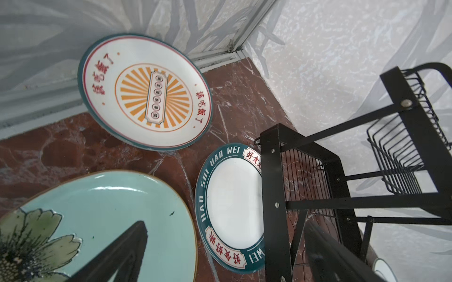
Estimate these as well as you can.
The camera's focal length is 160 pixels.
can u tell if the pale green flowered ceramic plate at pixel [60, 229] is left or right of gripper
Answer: Left, judging by the image.
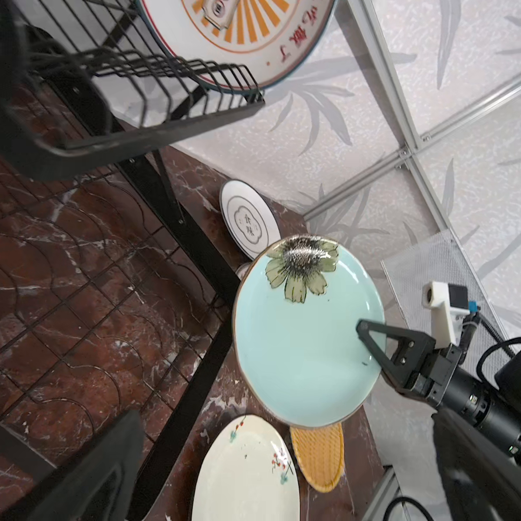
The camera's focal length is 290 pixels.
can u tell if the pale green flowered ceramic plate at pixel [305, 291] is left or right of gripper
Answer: Right, judging by the image.
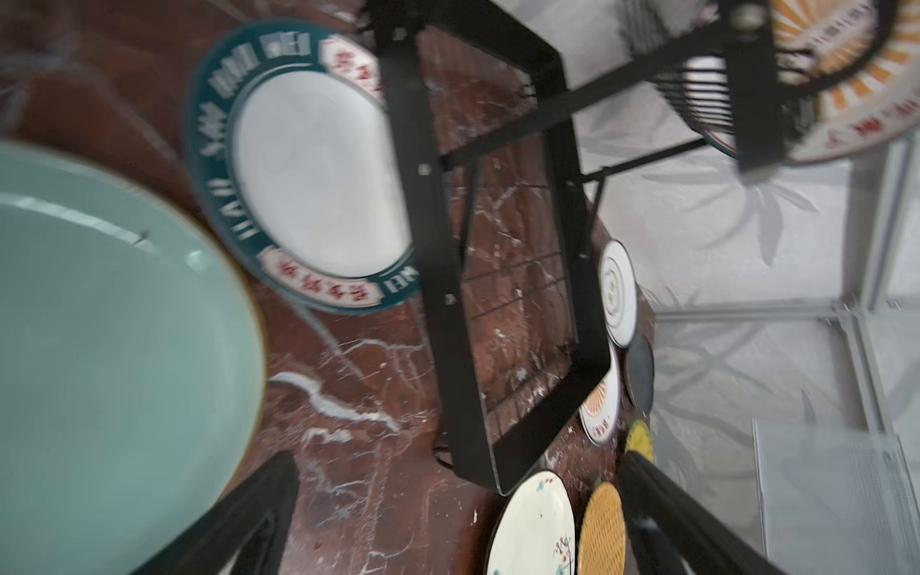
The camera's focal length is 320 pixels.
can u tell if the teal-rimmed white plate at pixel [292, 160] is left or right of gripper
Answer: Left, judging by the image.
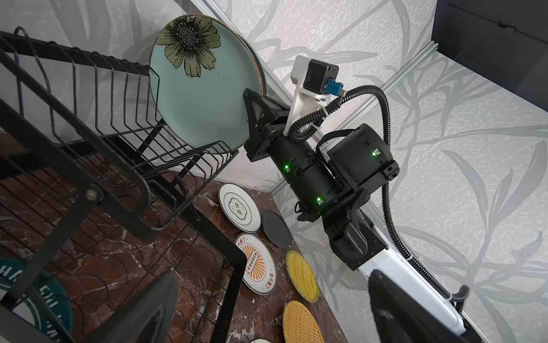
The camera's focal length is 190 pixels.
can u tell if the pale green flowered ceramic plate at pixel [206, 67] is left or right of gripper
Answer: Left, judging by the image.
